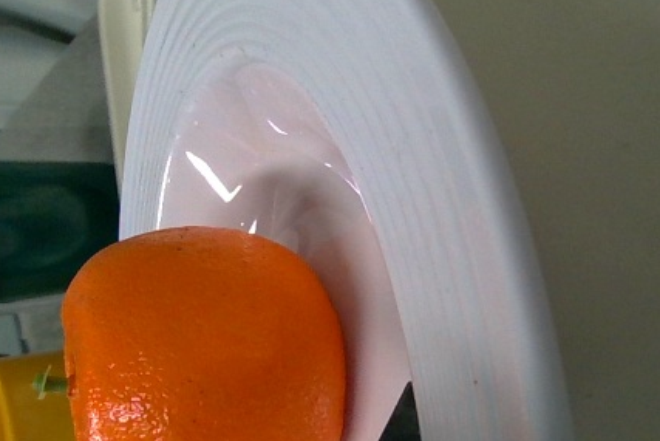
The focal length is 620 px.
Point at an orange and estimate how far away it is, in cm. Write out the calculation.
Position in the image: (200, 382)
Opposite edges: (70, 398), (343, 371)
Apparent span = sqrt((343 - 70)**2 + (398 - 371)**2) = 274 px
Real span ~ 5.8 cm
Distance from the camera = focal length * real span / apparent span = 620 * 5.8 / 274 = 13.1 cm
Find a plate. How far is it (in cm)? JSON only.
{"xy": [394, 189], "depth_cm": 7.6}
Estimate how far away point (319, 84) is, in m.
0.10
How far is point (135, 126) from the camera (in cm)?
20.5
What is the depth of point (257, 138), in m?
0.16
